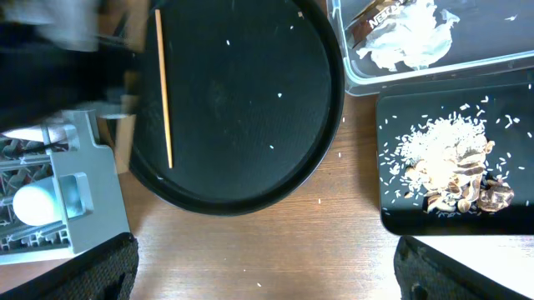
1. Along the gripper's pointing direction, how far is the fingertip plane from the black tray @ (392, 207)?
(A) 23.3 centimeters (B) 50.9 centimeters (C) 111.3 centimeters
(A)
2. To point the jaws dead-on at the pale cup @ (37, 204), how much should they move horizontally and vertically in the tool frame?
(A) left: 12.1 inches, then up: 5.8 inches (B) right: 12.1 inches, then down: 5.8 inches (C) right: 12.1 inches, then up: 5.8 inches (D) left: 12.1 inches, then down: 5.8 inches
(D)
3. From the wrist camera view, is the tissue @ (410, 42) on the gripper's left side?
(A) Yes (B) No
(B)
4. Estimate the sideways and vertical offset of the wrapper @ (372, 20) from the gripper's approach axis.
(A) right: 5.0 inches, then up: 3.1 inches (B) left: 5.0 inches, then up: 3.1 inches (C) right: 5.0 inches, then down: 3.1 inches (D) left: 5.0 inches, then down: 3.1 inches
(A)
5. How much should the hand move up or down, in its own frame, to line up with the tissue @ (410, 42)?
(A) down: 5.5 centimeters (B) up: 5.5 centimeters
(B)
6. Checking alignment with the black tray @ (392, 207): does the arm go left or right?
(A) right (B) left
(A)
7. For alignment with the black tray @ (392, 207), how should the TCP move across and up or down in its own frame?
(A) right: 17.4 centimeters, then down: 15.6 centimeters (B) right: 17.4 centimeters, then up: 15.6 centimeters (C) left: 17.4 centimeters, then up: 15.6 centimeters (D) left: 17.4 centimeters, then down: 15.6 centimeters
(A)
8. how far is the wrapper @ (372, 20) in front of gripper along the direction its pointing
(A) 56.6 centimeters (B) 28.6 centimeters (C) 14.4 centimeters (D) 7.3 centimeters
(B)
